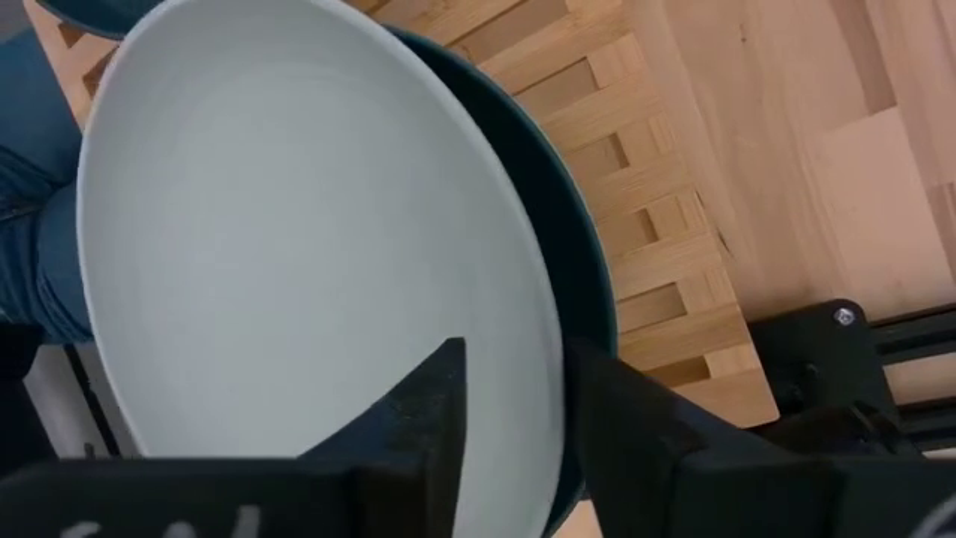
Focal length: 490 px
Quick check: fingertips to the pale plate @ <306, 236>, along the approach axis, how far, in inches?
2.2
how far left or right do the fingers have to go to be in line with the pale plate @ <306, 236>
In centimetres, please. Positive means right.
-6.5
